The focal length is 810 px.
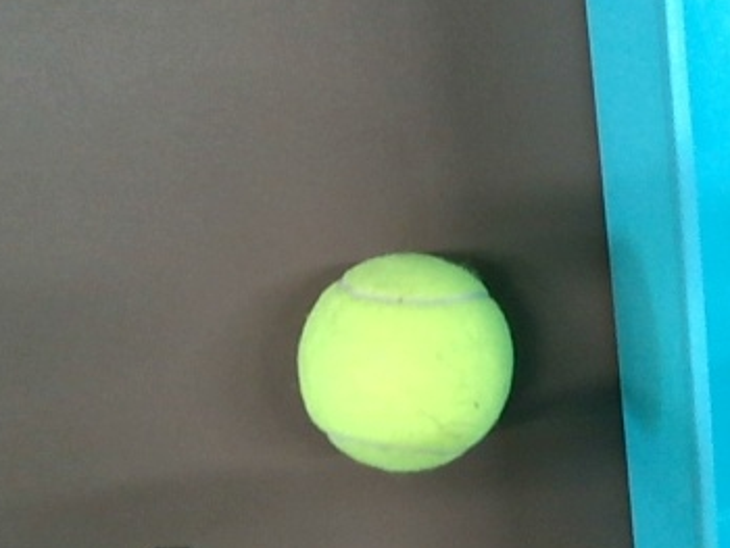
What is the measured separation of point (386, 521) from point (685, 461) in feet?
0.424

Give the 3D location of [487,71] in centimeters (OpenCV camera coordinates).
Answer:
(4.0, -6.7, 26.4)

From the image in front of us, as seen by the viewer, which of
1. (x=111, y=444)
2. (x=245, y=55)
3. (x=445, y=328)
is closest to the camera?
(x=445, y=328)

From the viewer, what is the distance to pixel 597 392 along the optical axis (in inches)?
11.23

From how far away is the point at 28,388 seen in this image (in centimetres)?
28.6

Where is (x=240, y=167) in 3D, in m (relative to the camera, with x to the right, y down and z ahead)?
(-0.039, -0.035, 0.272)

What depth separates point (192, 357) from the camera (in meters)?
0.284

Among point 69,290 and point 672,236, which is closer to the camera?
point 672,236

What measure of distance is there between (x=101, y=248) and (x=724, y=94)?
21.5 cm

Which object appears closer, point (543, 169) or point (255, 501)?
point (543, 169)

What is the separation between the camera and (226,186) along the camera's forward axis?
0.273m

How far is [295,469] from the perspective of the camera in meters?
0.292

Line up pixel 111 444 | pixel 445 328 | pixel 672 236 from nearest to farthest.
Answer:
pixel 672 236 → pixel 445 328 → pixel 111 444

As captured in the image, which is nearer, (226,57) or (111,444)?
(226,57)

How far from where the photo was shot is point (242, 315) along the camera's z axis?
28.1 cm

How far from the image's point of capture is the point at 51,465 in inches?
11.48

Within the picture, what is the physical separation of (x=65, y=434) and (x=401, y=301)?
0.436 feet

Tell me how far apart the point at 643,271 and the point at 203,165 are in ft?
0.471

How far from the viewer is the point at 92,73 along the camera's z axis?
26.6 centimetres

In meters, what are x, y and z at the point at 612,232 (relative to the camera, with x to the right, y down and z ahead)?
(0.083, -0.014, 0.264)

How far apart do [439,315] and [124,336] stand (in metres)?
0.113

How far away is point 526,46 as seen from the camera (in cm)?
26.2

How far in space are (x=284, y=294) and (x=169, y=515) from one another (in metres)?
0.089
